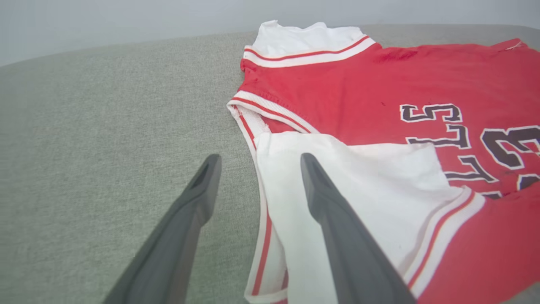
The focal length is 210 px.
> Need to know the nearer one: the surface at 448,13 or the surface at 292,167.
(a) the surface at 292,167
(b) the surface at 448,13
a
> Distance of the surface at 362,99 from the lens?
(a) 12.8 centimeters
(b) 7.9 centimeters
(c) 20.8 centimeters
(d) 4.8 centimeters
c
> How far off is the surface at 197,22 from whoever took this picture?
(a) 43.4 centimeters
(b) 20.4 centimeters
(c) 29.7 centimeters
a
